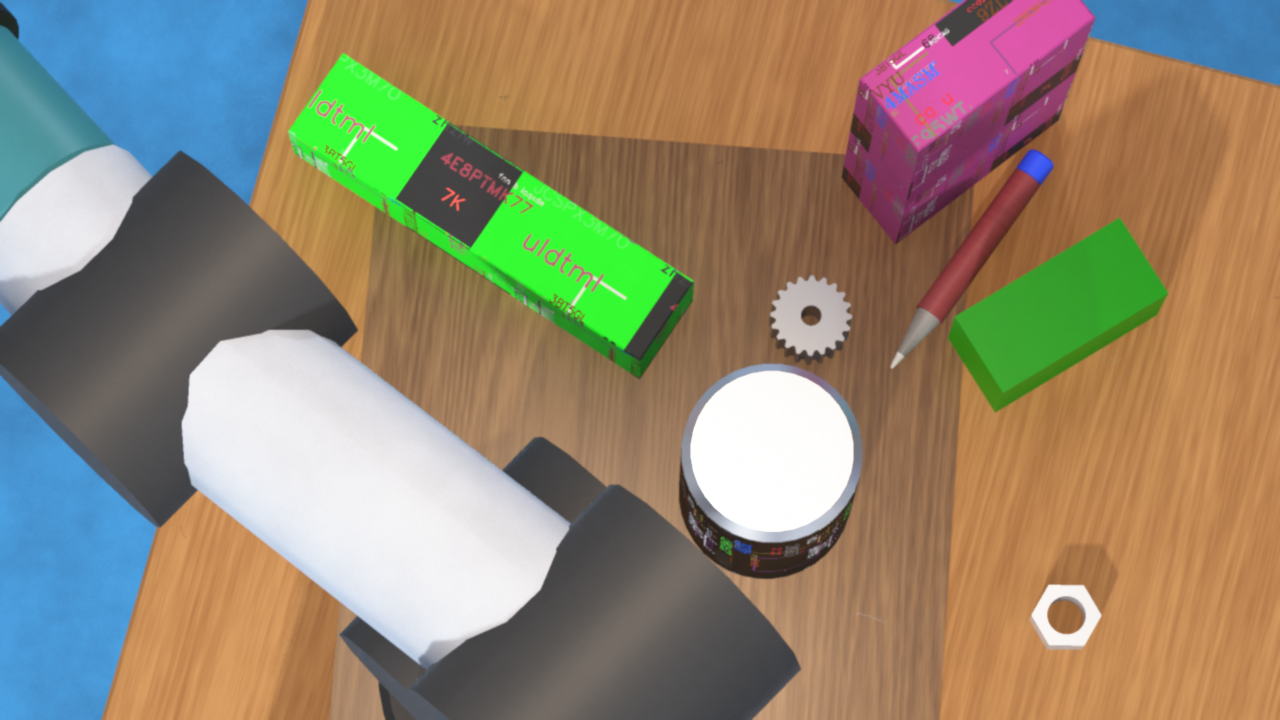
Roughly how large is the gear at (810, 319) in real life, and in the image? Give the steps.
Real size ≈ 3.4 cm
Edge pixels: (770, 313), (849, 326)
Size in pixels = sqrt((849 - 770)^2 + (326 - 313)^2) = 80 px
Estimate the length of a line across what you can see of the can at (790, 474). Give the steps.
Real size ≈ 7.2 cm
Edge pixels: (681, 453), (856, 488)
Size in pixels = sqrt((856 - 681)^2 + (488 - 453)^2) = 178 px
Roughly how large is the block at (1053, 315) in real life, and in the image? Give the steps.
Real size ≈ 8.9 cm
Edge pixels: (967, 368), (1147, 260)
Size in pixels = sqrt((1147 - 967)^2 + (368 - 260)^2) = 210 px
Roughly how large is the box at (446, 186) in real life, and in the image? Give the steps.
Real size ≈ 18.3 cm
Edge pixels: (312, 98), (670, 332)
Size in pixels = sqrt((670 - 312)^2 + (332 - 98)^2) = 428 px
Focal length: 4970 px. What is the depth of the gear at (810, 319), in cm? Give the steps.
Distance = focal length * real size / size in pixels = 4970 * 3.4 / 80 = 211.2 cm
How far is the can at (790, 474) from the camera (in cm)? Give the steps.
Distance = focal length * real size / size in pixels = 4970 * 7.2 / 178 = 201.0 cm
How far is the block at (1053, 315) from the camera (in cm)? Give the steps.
Distance = focal length * real size / size in pixels = 4970 * 8.9 / 210 = 210.6 cm
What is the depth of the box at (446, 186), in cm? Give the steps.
Distance = focal length * real size / size in pixels = 4970 * 18.3 / 428 = 212.5 cm
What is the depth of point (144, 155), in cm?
295.0
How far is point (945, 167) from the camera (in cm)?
205.9
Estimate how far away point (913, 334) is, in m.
2.132
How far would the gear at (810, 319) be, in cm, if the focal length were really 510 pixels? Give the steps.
Distance = focal length * real size / size in pixels = 510 * 3.4 / 80 = 21.7 cm
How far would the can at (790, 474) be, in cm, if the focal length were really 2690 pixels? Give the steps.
Distance = focal length * real size / size in pixels = 2690 * 7.2 / 178 = 108.8 cm
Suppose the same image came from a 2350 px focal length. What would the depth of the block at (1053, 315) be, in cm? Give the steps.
Distance = focal length * real size / size in pixels = 2350 * 8.9 / 210 = 99.6 cm
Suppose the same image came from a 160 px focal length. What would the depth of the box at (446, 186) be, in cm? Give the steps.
Distance = focal length * real size / size in pixels = 160 * 18.3 / 428 = 6.8 cm
